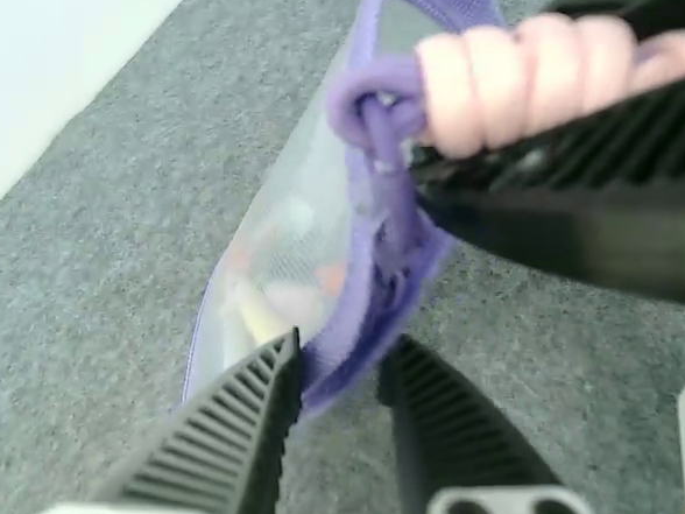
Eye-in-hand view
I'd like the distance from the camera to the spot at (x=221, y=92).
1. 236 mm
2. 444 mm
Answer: 2. 444 mm
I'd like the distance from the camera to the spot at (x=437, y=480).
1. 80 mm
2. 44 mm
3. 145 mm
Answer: 1. 80 mm
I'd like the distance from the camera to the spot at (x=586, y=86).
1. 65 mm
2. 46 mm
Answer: 1. 65 mm
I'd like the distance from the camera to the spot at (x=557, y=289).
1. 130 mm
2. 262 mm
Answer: 2. 262 mm
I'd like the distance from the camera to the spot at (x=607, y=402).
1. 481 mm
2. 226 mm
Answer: 2. 226 mm
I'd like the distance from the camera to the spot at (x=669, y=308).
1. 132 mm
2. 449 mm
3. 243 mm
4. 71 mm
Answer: 3. 243 mm
